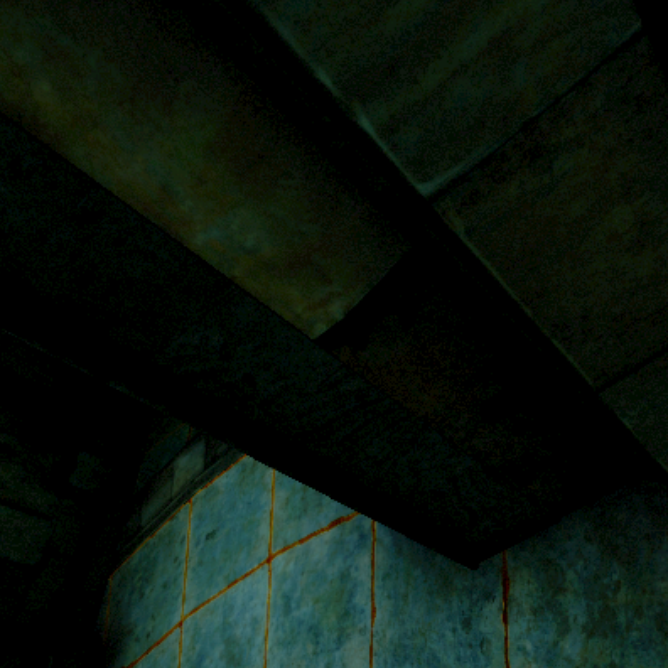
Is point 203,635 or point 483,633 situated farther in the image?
point 203,635

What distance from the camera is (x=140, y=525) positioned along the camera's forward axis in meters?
5.17

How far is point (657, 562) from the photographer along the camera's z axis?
1.89 metres

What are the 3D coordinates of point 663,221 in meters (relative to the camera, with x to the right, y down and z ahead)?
(0.74, -0.25, 1.11)

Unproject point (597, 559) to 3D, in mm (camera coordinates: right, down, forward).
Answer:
(1081, 918, 2057)

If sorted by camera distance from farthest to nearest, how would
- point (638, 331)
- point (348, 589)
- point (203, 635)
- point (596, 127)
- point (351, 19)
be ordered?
point (203, 635) → point (348, 589) → point (638, 331) → point (596, 127) → point (351, 19)

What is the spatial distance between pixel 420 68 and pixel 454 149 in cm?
16

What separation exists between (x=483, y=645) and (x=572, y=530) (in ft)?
2.03

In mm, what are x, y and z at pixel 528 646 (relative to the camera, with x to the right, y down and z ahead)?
(796, 1266, 2081)

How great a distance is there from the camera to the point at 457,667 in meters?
2.26

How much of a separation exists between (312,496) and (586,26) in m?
3.22

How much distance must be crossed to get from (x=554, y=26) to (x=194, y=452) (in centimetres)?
490

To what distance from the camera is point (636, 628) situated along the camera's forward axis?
1.83 m

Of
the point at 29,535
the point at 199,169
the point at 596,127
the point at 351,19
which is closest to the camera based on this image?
the point at 351,19

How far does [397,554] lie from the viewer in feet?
9.29

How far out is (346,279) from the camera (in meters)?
1.42

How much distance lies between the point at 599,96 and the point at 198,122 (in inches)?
31.2

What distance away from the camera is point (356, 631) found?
9.03ft

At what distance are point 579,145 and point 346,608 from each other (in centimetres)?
266

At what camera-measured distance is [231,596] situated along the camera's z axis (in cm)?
365

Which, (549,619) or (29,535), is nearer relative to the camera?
(549,619)

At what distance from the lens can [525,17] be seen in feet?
2.83

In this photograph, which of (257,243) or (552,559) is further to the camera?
(552,559)
